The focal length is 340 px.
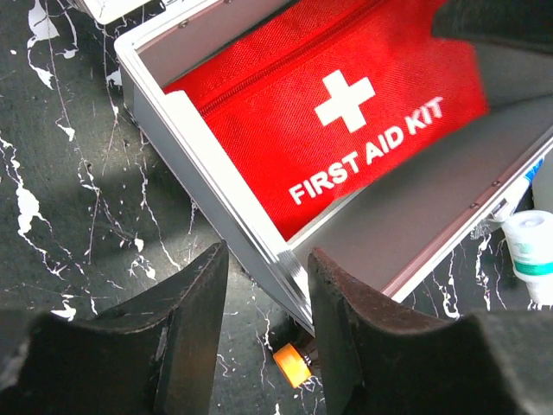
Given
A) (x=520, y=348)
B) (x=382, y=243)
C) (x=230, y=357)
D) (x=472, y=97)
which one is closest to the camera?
(x=520, y=348)

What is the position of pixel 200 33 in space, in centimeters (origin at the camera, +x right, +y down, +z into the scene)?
(-3.0, -7.6, 14.6)

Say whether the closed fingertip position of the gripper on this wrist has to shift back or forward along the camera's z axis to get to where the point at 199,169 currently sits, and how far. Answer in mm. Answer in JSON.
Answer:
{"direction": "back", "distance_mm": 18}

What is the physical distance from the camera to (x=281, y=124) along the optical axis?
0.702 ft

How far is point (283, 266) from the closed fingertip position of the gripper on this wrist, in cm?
1.1

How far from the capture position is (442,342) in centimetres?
4.0

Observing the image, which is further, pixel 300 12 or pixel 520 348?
pixel 300 12

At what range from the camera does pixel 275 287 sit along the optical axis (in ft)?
0.585

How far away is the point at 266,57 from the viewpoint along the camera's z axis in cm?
20.7

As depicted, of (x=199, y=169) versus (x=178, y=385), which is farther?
(x=199, y=169)

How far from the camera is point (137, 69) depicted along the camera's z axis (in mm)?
113

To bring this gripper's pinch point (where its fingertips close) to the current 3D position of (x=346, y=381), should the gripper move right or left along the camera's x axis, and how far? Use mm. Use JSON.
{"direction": "right", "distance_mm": 19}

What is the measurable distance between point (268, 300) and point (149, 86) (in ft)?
0.646

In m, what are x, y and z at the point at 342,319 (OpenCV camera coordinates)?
(0.017, 0.026, 0.081)

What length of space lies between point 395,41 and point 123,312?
0.223 metres

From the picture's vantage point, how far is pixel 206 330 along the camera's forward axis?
0.352ft

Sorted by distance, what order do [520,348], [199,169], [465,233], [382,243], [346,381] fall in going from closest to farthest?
[520,348], [346,381], [199,169], [465,233], [382,243]

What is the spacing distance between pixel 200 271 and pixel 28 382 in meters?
0.075

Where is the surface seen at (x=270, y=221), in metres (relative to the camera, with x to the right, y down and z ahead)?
(0.000, 0.005, 0.141)

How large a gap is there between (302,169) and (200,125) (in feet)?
0.336

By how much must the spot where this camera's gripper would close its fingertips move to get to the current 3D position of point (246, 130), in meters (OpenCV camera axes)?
(-0.013, -0.069, 0.062)

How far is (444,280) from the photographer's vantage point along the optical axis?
34.2 cm

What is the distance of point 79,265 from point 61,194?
4.7 cm

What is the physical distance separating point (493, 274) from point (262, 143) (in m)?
0.317

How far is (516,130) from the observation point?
21.9 cm

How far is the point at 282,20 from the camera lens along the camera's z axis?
8.09 inches

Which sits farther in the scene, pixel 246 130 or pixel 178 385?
pixel 246 130
